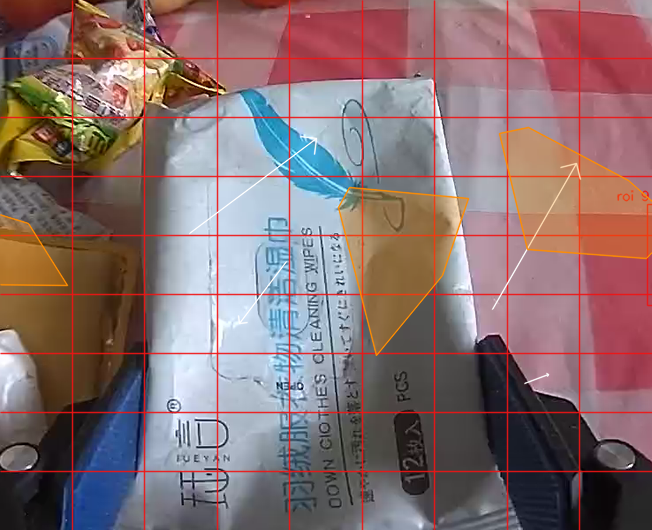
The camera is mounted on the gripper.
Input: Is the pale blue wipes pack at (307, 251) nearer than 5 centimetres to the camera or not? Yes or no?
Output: No.
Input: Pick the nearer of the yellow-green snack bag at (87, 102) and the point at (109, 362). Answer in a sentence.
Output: The point at (109, 362) is closer to the camera.
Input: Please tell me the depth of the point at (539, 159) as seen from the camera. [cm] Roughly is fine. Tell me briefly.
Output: 17 centimetres or so.
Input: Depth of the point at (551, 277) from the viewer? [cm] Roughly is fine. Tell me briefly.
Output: Roughly 14 centimetres.
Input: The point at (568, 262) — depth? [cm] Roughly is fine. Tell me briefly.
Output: Looks like 14 centimetres.
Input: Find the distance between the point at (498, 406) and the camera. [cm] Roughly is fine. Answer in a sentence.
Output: The camera is 10 centimetres from the point at (498, 406).
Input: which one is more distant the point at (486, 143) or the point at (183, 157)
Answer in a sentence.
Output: I'd go with the point at (486, 143).
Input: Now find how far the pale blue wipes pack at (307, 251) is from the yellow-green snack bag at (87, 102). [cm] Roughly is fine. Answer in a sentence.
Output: They're about 10 centimetres apart.
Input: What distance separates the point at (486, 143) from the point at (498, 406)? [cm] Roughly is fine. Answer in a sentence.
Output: My estimate is 10 centimetres.
